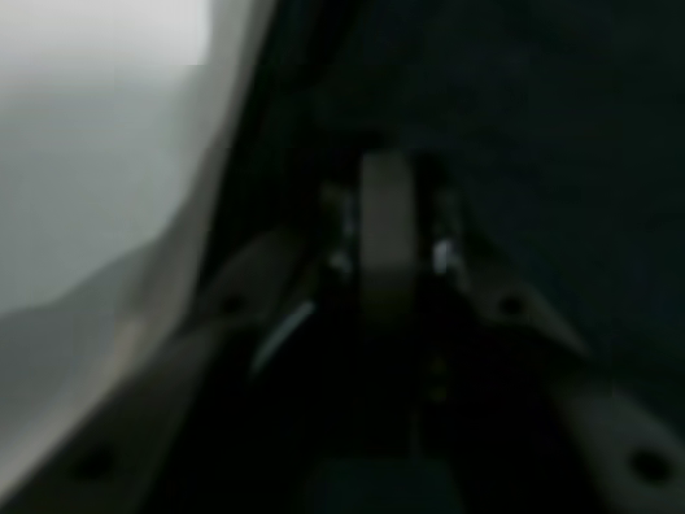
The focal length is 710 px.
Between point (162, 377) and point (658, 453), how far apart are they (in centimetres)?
4.9

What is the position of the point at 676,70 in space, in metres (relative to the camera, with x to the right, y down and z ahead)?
(0.066, -0.037, 0.133)

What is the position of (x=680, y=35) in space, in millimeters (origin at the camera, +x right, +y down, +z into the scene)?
(66, -43, 131)

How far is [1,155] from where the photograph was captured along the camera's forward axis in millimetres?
124

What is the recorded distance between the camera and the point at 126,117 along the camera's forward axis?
12.5cm

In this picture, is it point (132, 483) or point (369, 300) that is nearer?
point (132, 483)

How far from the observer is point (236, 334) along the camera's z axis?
8.2 cm

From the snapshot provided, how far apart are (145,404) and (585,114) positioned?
10.1cm

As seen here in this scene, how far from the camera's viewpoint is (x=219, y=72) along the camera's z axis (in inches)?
4.91

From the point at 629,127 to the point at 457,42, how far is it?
4.0 centimetres

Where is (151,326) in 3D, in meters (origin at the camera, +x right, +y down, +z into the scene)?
(-0.035, 0.012, 0.133)

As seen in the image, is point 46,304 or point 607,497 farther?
point 46,304

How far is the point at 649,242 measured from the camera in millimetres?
143

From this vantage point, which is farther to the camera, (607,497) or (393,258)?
(393,258)

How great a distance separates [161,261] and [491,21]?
75 mm

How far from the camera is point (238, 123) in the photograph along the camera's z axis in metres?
0.126

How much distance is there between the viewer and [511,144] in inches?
5.26

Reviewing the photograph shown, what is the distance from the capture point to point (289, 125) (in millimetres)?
122

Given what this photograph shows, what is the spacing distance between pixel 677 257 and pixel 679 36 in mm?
45

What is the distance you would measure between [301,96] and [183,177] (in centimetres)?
2.6

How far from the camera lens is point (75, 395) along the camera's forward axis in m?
0.135
